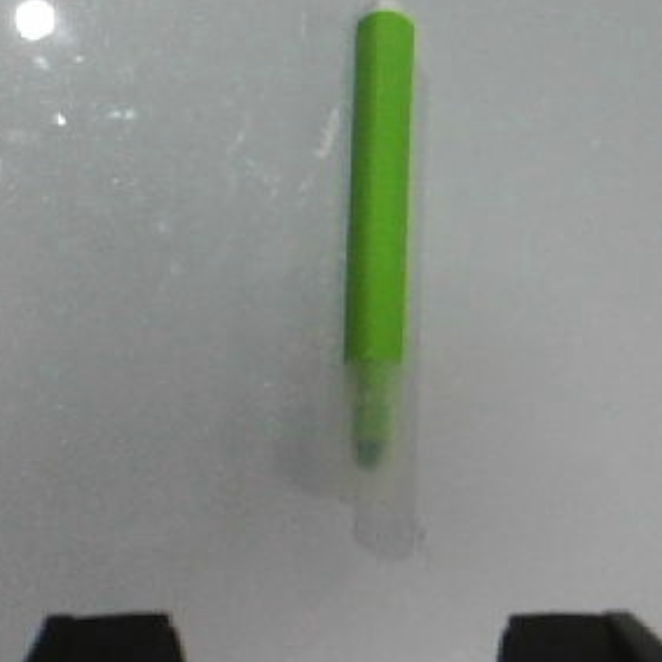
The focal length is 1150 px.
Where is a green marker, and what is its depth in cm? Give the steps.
Location: (384, 33)
Edge pixels: (371, 466), (384, 3)
Size in pixels = sqrt((384 - 371)^2 + (466 - 3)^2) = 463 px
Physical size: about 12.3 cm
Distance from the camera = focal length * physical size / size in pixels = 1150 * 12.3 / 463 = 30.6 cm
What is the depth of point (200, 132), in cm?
31.5
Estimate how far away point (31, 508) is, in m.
0.296
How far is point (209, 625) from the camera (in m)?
0.290
